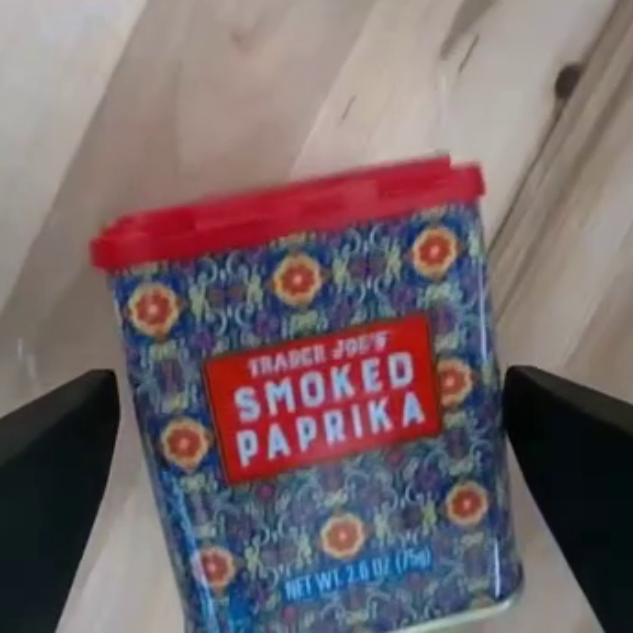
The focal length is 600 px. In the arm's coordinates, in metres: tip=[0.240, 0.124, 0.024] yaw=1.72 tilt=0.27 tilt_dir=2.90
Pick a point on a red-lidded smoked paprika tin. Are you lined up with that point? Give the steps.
Red-lidded smoked paprika tin: pixel (312, 430)
Going straight down, the gripper lands at: (314, 404)
Gap right in the picture ≈ -0.003 m
Gap up in the picture ≈ 0.000 m
Picture right, in the arm's axes = (cos(yaw), sin(yaw)) = (cos(1.72), sin(1.72)) = (-0.149, 0.989)
Picture up, in the arm's axes = (-sin(yaw), cos(yaw)) = (-0.989, -0.149)
Move = gap right * picture right + gap up * picture up = -0.003 * (-0.149, 0.989) + 0.000 * (-0.989, -0.149) = (0.000, -0.003) m
New position = tip + move = (0.240, 0.124) + (0.000, -0.003) = (0.240, 0.121) m
Distance to move = sqrt(0.000^2 + (-0.003)^2) = 0.003 m
Lined up (within 0.02 m)? 0.003 < 0.02, so yes
